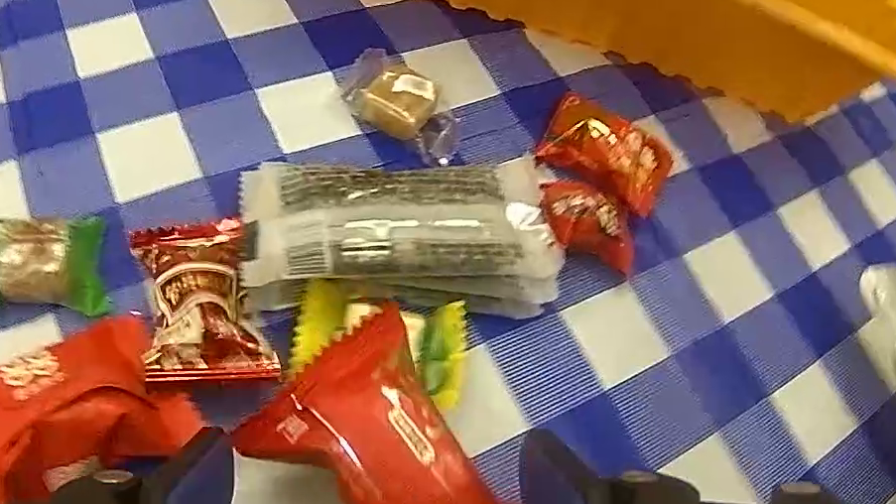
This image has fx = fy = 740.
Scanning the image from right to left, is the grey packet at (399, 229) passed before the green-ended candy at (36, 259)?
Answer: Yes
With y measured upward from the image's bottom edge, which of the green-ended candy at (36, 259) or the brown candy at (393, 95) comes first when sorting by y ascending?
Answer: The green-ended candy
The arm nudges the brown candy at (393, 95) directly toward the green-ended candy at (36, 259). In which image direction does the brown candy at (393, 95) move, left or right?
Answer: Left
